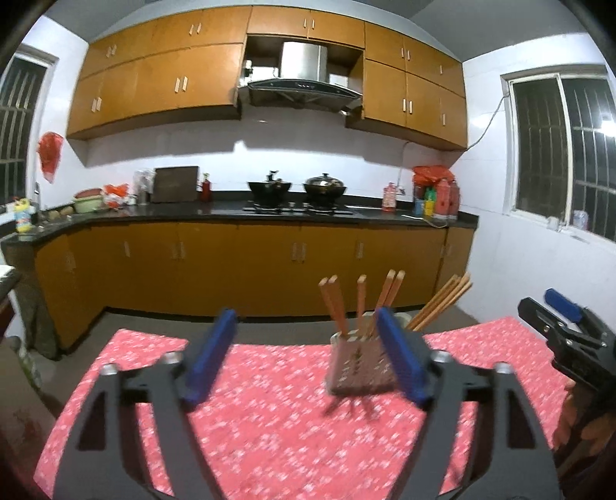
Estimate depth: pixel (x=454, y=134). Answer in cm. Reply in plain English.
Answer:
159 centimetres or so.
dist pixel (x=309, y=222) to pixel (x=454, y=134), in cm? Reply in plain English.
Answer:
Best guess: 155 centimetres.
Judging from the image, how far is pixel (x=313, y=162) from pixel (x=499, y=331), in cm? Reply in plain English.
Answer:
About 172 centimetres.
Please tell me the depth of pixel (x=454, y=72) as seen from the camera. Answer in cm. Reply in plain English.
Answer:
Roughly 141 centimetres from the viewpoint.
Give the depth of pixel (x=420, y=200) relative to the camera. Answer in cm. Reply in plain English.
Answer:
I'd say 191 centimetres.
